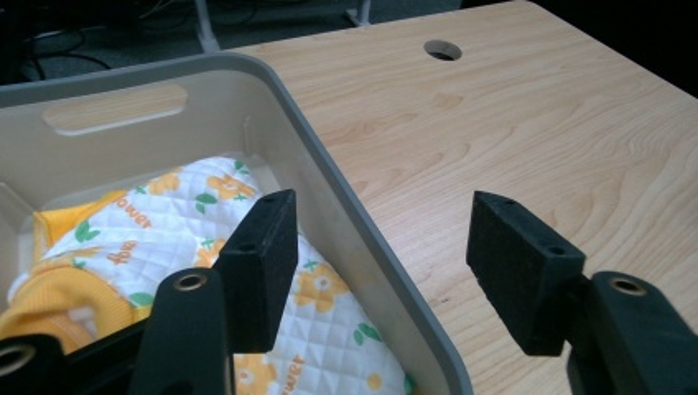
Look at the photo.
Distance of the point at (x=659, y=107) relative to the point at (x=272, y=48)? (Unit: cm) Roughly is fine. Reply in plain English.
The distance is about 46 centimetres.
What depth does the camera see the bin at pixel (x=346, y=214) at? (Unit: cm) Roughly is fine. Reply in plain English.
I'd estimate 19 centimetres.
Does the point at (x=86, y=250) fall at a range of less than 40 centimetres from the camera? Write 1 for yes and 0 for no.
1
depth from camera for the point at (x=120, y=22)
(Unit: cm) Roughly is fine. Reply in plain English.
I'd estimate 148 centimetres.
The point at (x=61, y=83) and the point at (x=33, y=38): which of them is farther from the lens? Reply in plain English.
The point at (x=33, y=38), I'd say.
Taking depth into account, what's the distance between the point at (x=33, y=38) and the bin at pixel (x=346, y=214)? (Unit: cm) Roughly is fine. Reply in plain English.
Around 179 centimetres, point to point.
